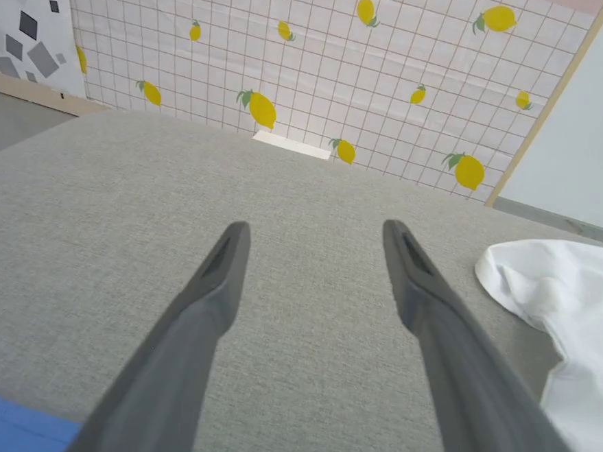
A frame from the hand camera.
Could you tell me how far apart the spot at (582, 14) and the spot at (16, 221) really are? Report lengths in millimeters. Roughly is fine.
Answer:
1004
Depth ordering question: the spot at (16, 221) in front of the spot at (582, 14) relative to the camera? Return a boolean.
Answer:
True
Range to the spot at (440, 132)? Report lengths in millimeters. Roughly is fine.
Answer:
860
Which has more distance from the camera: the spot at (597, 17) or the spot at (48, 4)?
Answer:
spot at (48, 4)
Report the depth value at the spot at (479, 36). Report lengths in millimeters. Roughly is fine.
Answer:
718
